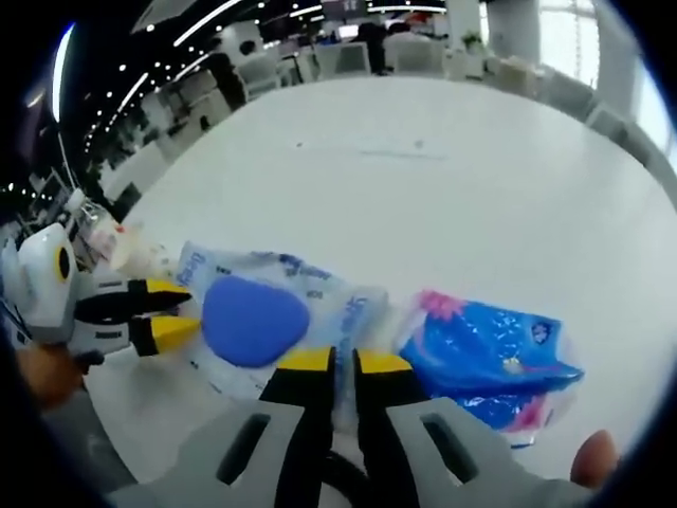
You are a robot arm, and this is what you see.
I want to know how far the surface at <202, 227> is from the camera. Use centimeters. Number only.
27.2
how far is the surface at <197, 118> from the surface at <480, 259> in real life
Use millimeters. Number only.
5523
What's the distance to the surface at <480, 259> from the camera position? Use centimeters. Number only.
17.1
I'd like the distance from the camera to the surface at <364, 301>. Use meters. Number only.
0.162
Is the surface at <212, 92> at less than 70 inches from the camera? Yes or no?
no
